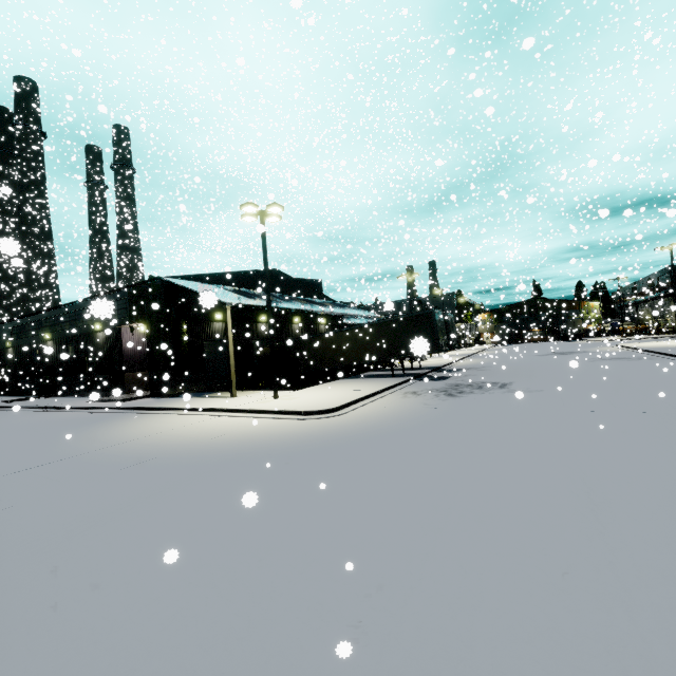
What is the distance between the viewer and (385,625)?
3217 mm

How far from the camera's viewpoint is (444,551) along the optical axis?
14.0 feet

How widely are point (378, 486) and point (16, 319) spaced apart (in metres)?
43.6

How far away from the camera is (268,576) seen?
4070mm

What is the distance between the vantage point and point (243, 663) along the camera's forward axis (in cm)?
295

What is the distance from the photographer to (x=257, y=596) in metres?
3.75

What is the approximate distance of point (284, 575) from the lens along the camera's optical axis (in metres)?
4.06

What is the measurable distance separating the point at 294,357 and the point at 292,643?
2426 cm

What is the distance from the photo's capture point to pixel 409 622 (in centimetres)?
323

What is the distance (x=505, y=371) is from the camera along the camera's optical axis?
77.9ft

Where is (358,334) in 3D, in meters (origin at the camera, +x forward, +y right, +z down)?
(24.23, 1.48, -0.27)

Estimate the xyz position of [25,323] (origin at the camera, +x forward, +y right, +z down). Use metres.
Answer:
(33.53, -30.96, -1.41)

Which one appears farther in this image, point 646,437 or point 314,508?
point 646,437

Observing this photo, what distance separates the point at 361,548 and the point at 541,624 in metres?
2.07

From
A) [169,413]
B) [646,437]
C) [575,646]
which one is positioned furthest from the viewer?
[169,413]

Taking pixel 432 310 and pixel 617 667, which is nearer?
pixel 617 667

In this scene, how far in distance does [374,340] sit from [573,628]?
817 inches

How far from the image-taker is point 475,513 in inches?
202

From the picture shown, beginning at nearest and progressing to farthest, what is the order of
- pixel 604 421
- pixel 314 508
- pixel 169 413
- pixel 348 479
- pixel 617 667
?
pixel 617 667 < pixel 314 508 < pixel 348 479 < pixel 604 421 < pixel 169 413

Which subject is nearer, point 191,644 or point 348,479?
point 191,644

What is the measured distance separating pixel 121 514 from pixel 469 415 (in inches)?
392

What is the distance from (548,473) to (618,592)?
313cm

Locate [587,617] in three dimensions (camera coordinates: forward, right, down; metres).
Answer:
(3.12, 2.31, 2.58)
